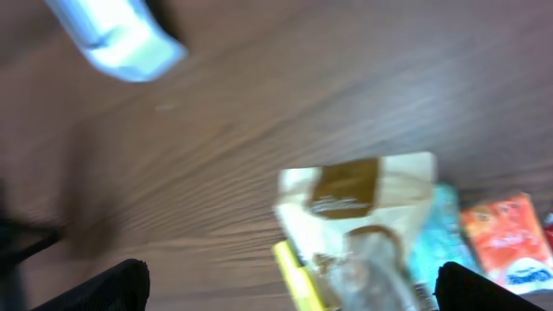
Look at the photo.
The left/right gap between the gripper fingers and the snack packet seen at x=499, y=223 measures 16.2 cm right.
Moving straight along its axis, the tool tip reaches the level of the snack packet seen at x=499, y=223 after 12.6 cm.
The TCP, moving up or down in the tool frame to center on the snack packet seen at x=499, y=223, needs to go 6.9 cm down.
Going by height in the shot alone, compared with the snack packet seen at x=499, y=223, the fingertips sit lower.
